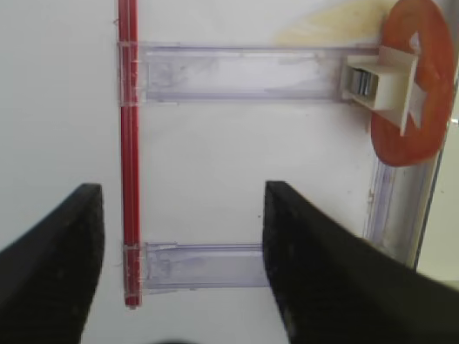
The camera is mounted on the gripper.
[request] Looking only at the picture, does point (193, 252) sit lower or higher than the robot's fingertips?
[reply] Lower.
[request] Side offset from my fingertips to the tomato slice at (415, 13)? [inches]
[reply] right by 4.6
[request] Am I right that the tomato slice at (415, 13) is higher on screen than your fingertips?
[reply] Yes.
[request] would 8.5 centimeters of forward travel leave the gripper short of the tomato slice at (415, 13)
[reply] Yes.
